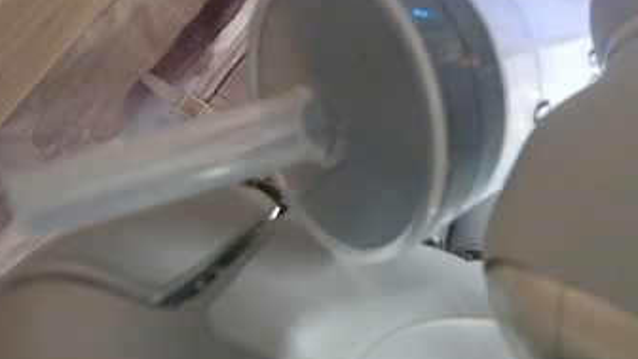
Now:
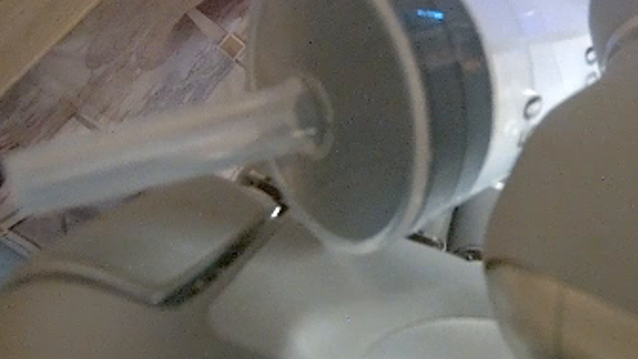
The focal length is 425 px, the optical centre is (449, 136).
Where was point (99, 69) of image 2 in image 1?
[50, 148]
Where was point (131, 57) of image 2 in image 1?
[84, 131]
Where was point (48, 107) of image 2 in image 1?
out of view
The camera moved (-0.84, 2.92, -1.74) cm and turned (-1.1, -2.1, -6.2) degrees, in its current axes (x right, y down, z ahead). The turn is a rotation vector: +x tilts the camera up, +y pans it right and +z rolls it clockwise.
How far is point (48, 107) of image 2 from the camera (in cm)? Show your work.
Match in image 1: out of view, so can't triangulate
Depth ≈ 49.8 cm
